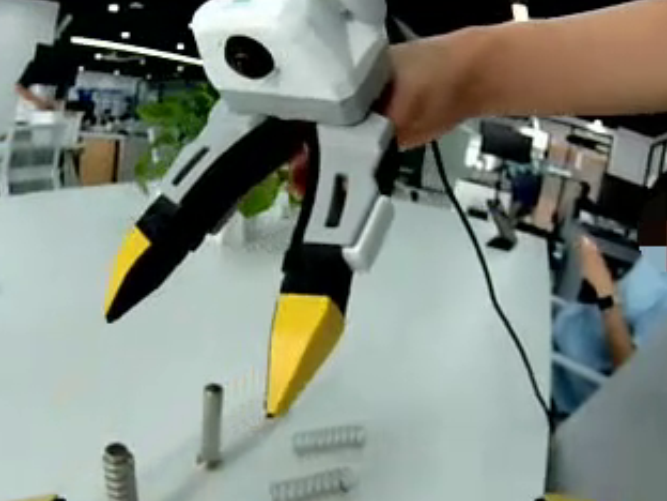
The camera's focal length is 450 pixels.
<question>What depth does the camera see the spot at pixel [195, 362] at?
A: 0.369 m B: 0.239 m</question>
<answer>A</answer>
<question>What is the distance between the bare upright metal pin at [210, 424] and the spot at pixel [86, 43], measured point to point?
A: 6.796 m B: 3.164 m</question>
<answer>A</answer>
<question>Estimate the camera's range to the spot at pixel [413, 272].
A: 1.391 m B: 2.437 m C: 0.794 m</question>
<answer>C</answer>
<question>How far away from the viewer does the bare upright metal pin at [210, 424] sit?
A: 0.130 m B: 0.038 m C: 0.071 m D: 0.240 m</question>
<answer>D</answer>
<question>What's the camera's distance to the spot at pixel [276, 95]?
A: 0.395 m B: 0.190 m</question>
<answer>B</answer>
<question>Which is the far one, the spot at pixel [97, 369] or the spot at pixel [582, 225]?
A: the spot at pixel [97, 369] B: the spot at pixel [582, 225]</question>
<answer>B</answer>
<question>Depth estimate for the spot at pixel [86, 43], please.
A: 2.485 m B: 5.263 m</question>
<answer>B</answer>
